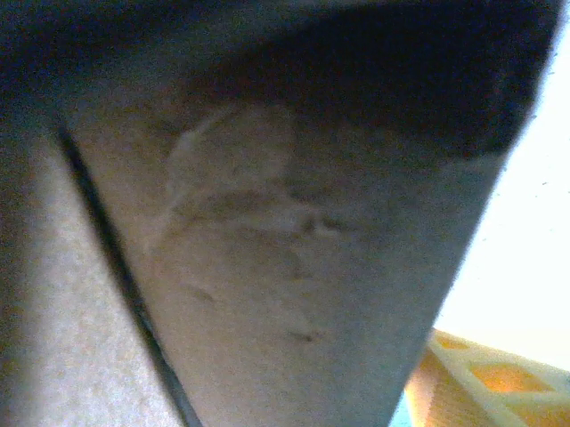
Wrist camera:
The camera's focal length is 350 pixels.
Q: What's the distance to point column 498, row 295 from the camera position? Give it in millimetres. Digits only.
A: 245
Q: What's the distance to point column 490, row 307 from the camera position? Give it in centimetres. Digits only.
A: 25.3
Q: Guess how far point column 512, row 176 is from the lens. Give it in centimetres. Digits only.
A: 19.0
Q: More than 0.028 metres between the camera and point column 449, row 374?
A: yes
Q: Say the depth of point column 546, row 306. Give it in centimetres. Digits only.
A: 24.0
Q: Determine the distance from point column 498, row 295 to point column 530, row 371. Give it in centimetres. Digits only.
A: 20.9
